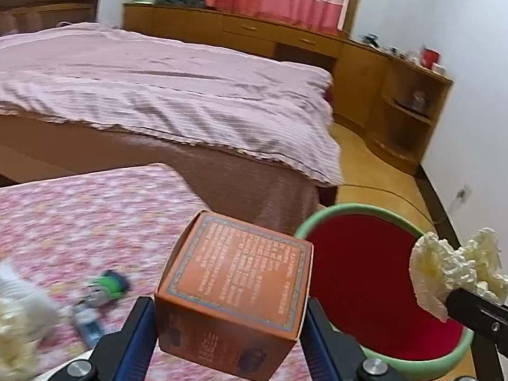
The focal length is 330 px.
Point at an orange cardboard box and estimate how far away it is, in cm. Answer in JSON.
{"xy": [230, 297], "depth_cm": 10.3}
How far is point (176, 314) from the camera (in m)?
0.10
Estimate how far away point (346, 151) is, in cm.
234.9
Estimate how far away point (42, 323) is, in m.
0.21
